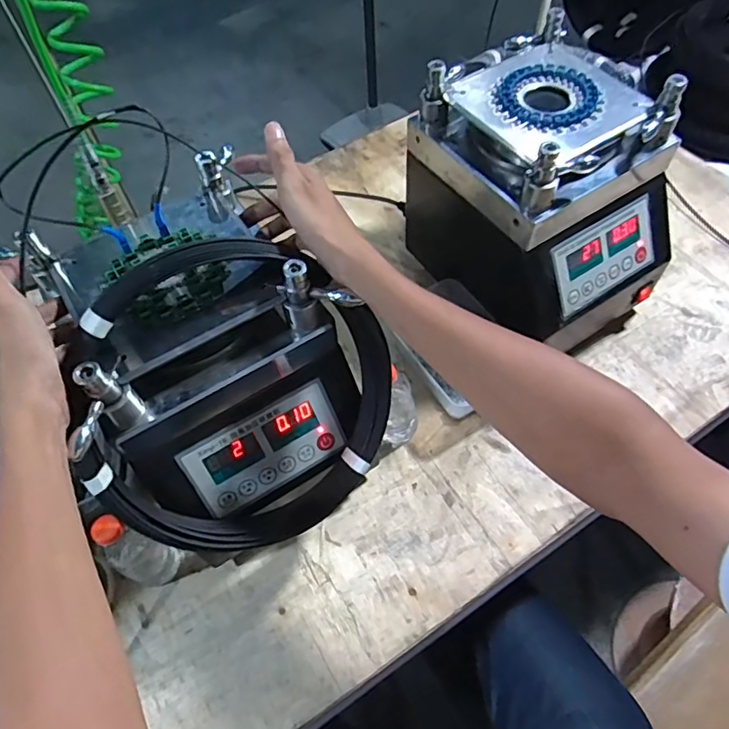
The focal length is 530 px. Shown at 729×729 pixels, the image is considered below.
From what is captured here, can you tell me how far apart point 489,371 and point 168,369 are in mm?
279

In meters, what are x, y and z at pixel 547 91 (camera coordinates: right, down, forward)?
(0.202, -0.301, 0.601)

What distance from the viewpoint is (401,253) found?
2.785 ft

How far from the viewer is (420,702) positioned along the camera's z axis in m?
1.196

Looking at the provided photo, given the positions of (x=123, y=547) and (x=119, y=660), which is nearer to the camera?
(x=119, y=660)

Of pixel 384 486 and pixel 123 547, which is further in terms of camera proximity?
pixel 384 486

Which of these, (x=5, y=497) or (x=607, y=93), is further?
(x=607, y=93)

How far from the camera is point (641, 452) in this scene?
31.6 centimetres

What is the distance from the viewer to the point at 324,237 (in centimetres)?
43.5

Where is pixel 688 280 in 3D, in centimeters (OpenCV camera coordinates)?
(47.4, -12.2, 78.2)

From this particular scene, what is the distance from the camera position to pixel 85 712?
0.840ft

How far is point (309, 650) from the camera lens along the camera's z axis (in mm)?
552

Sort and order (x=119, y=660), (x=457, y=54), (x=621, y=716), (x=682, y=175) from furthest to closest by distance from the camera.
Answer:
(x=457, y=54) > (x=682, y=175) > (x=621, y=716) > (x=119, y=660)

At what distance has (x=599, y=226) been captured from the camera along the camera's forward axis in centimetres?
61.4

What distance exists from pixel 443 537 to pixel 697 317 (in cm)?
48.2

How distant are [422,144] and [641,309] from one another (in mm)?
395

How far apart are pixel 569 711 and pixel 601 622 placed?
783mm

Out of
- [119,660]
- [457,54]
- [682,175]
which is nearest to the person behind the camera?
[119,660]

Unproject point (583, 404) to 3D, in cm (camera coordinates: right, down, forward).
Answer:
(14.1, 2.6, 34.0)

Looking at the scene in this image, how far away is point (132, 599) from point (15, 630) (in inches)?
13.90

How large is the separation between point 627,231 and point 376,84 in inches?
68.19

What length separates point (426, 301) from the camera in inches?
15.60

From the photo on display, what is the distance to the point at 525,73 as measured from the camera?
0.608 metres
